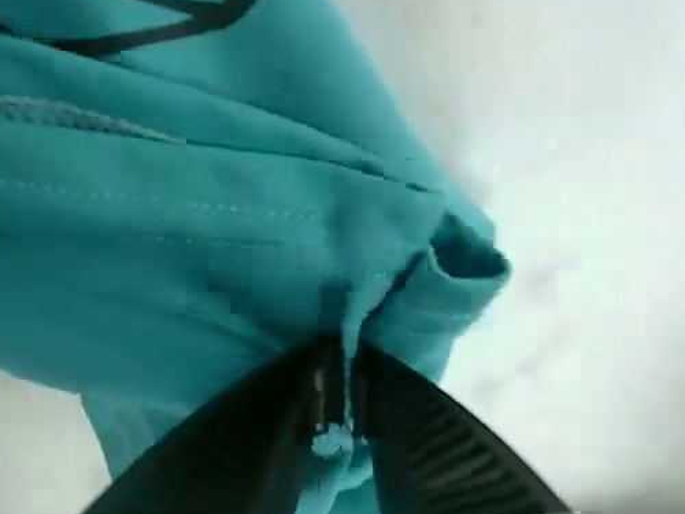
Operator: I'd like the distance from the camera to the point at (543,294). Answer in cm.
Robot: 14.3 centimeters
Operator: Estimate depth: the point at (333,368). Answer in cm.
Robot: 12.8 centimeters
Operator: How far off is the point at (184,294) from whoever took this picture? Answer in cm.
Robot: 13.9 centimeters
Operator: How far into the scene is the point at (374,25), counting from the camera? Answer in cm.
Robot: 12.1 centimeters
